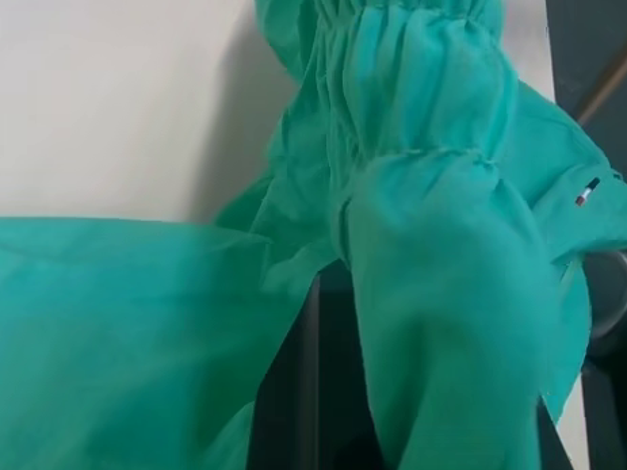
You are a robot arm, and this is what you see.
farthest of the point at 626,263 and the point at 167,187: the point at 626,263
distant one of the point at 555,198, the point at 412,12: the point at 555,198
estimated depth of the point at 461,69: 7.4 cm
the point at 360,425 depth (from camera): 6.2 cm
